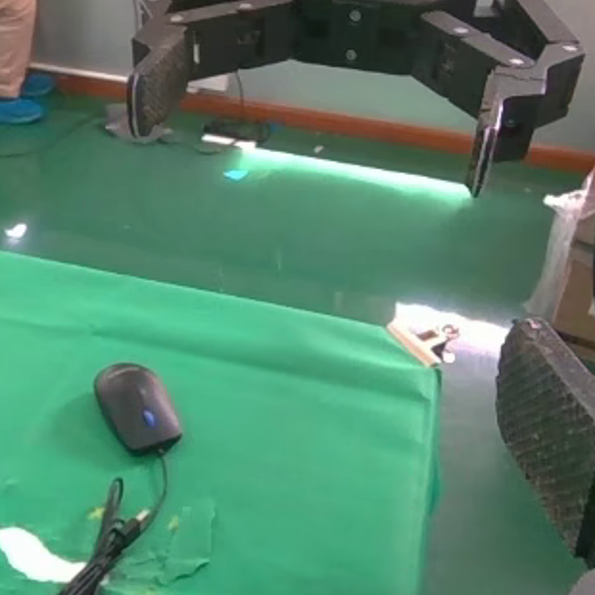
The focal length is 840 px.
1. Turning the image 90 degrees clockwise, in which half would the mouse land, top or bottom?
top
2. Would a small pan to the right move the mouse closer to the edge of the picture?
yes
